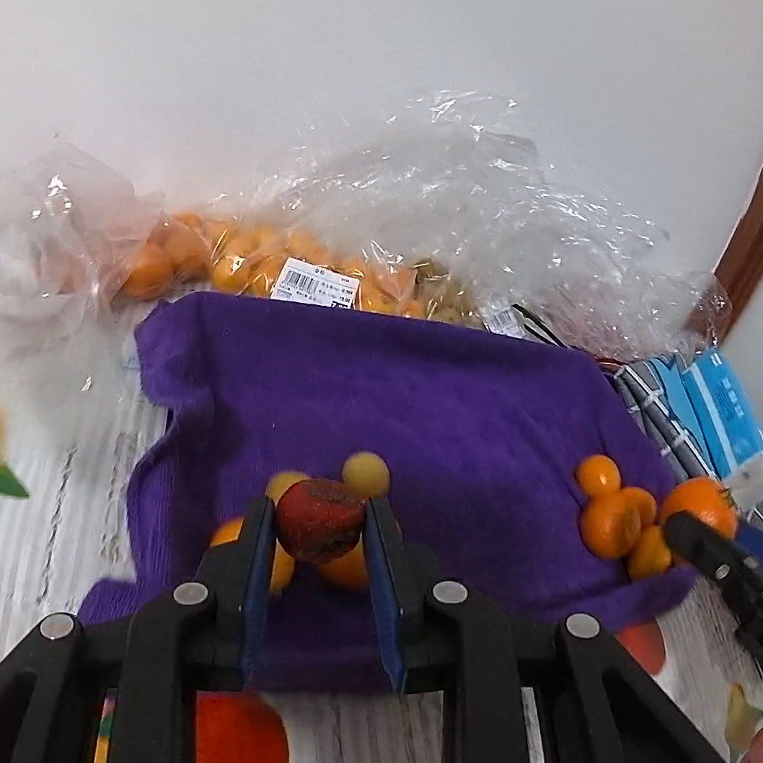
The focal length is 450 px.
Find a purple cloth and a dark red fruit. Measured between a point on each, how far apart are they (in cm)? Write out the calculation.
Purple cloth: at (482, 425), depth ≈ 28.6 cm
Dark red fruit: at (318, 513), depth ≈ 11.0 cm
Offset across the image ≈ 11.2 cm
Depth offset = 28.6 − 11.0 = 17.6 cm
Straight-line distance = √(offset across the image² + depth offset²) = √(11.2² + 17.6²) = 20.9 cm
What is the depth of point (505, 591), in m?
0.201
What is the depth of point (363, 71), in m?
0.296
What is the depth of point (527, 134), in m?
0.340
